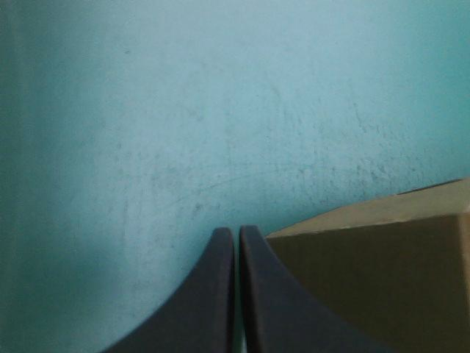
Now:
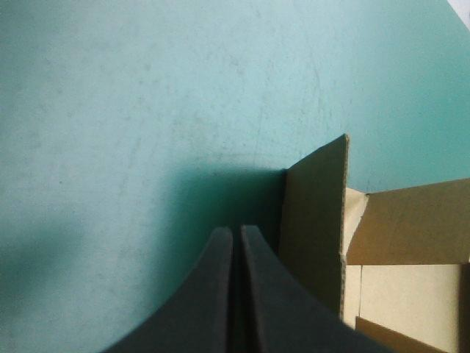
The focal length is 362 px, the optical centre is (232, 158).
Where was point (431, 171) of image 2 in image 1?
[437, 129]
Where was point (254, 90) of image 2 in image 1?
[215, 122]
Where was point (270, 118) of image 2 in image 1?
[236, 141]
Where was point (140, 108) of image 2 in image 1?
[116, 173]
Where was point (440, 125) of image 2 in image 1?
[441, 79]
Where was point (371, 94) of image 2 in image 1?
[344, 80]
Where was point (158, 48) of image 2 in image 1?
[121, 122]
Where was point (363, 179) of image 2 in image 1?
[350, 162]
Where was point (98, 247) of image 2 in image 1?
[107, 285]
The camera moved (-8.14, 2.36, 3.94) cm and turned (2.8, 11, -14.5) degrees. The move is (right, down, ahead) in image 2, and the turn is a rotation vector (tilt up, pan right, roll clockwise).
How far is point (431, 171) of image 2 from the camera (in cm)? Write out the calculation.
In image 1: (437, 129)
Lens distortion: small
With the camera's turn undone = (437, 129) rotated by (-2.8, -11, 14.5) degrees = (352, 188)
Parallax in x = 352 − 431 = -79 px
Pixels from centre = 352 − 232 = 120 px
Depth = (focal length × move right − pixels from centre × move ahead) / parallax = (362 × (-8.14) − 120 × 3.94) / (-79) = (-2946.68 − 472.8) / (-79) = -3419.48 / (-79) = 43.3 cm
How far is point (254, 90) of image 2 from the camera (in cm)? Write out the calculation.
In image 1: (215, 122)
Lens distortion: small
With the camera's turn undone = (215, 122) rotated by (-2.8, -11, 14.5) degrees = (152, 127)
Parallax in x = 152 − 254 = -102 px
Pixels from centre = 152 − 232 = -80 px
Depth = (focal length × move right − pixels from centre × move ahead) / parallax = (362 × (-8.14) − (-80) × 3.94) / (-102) = (-2946.68 − (-315.2)) / (-102) = -2631.48 / (-102) = 25.8 cm
